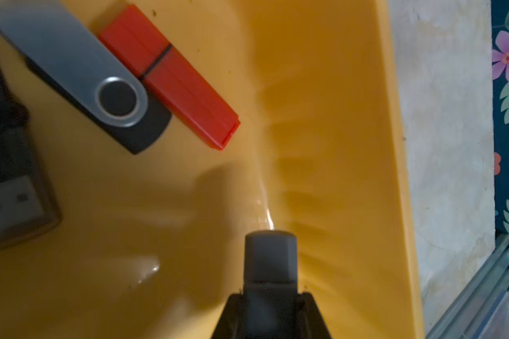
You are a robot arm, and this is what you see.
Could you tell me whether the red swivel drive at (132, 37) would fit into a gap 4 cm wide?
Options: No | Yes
Yes
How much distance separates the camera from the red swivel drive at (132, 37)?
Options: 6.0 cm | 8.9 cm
8.9 cm
